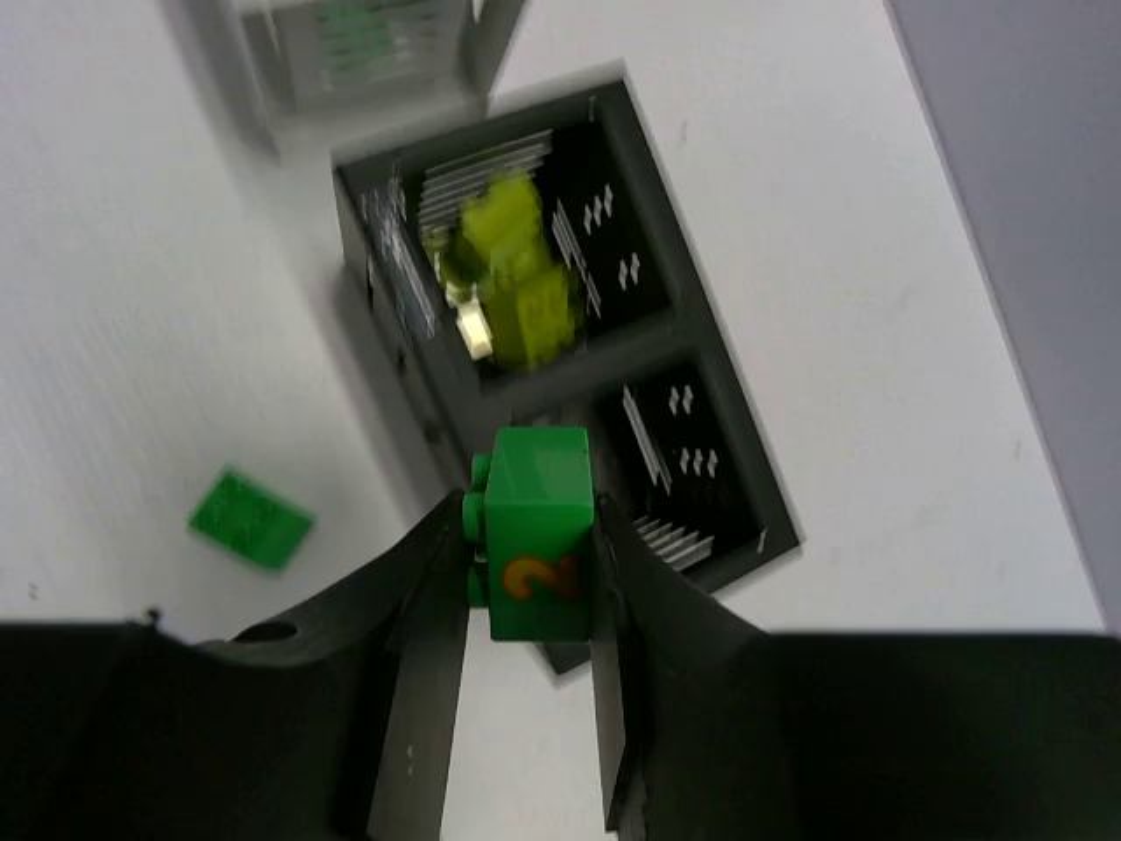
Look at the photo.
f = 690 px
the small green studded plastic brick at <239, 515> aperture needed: 3.1cm
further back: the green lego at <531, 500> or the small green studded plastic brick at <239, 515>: the small green studded plastic brick
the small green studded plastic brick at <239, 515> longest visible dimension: 4.6cm
